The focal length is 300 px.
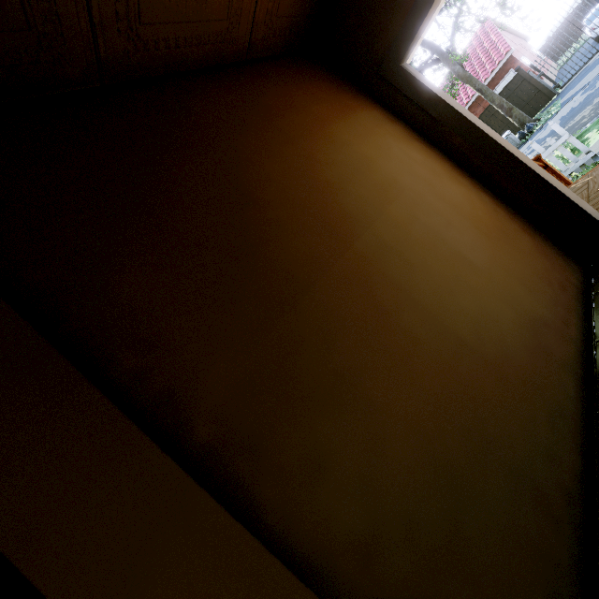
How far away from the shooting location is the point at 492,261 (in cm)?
185

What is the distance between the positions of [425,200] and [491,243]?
0.52m

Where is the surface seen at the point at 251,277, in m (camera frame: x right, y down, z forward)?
(-0.19, -0.09, 1.17)

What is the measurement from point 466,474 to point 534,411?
553 mm

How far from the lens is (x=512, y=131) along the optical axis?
711 inches

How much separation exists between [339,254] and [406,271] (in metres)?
0.38

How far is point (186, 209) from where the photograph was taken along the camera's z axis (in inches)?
47.8

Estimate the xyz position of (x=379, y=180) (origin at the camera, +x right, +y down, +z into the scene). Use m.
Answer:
(0.49, -0.74, 1.84)

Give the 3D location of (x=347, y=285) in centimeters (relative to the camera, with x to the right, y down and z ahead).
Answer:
(21, -6, 132)

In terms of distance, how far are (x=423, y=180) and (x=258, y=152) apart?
3.83ft

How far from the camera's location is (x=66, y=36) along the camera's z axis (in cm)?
116

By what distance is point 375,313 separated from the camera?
1.30 meters

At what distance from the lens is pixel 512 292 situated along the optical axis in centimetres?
176

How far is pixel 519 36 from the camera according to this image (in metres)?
25.5

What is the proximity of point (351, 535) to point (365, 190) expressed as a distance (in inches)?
62.7

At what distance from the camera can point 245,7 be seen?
1698mm

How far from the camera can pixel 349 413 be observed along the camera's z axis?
1.04 m

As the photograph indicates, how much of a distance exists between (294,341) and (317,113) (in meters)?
1.64

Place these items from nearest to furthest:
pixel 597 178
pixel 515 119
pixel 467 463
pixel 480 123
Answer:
1. pixel 467 463
2. pixel 480 123
3. pixel 597 178
4. pixel 515 119

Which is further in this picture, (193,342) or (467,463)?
(467,463)

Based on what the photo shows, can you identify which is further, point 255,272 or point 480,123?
point 480,123

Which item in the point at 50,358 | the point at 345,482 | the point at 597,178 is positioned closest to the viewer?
the point at 50,358
